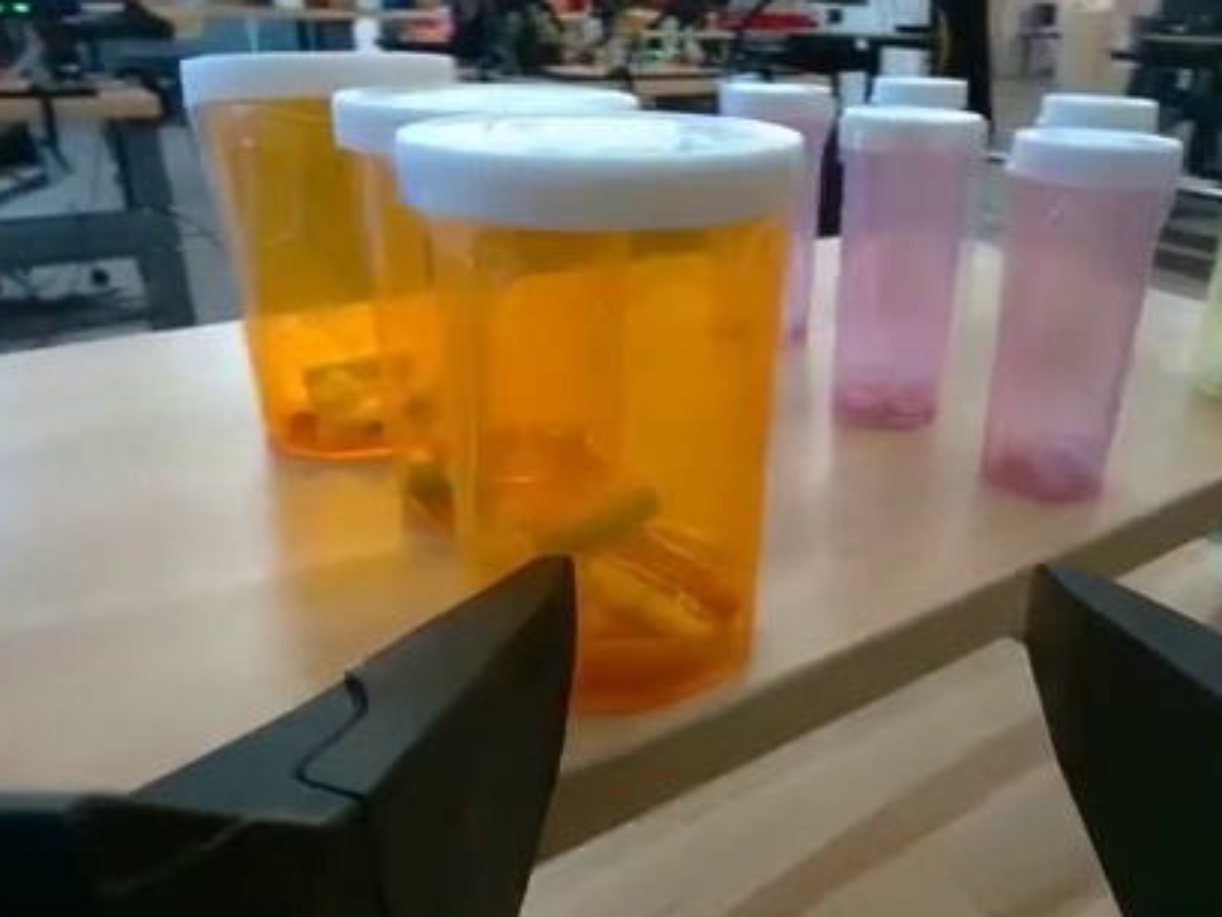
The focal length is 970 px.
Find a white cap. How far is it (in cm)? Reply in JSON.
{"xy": [591, 172], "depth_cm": 9.1}
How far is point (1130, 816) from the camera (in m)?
0.09
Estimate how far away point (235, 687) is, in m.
0.12
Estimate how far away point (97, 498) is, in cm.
16.7
